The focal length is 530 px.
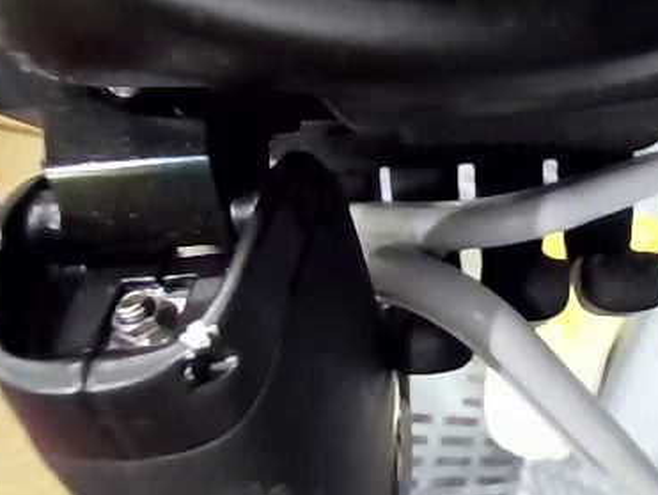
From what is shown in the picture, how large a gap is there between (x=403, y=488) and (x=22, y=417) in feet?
0.224

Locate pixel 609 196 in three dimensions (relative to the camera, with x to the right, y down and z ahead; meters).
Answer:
(0.054, -0.010, 0.097)

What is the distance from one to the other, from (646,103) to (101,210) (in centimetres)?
6.4

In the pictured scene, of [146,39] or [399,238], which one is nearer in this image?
[146,39]

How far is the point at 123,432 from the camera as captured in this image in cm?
5.5

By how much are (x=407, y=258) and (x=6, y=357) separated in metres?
0.059

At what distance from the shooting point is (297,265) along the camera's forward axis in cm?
6.4

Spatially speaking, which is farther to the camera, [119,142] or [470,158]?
[470,158]

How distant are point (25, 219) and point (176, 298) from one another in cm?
2.0

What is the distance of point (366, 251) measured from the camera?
98 mm

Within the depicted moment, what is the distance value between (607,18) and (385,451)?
69mm

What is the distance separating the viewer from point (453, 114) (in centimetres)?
5.9

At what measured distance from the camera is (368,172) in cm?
10.3

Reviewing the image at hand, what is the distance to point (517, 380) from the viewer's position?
0.095 meters

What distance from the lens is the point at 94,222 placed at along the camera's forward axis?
65 mm

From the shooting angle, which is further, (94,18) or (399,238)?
(399,238)

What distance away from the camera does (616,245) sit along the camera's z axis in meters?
0.118

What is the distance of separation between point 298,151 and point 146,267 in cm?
2.3

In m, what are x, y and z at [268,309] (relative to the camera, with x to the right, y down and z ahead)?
(-0.006, 0.007, 0.059)

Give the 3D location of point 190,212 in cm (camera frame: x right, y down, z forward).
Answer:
(-1.5, -0.4, 6.4)

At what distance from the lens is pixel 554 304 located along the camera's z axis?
11.4 cm
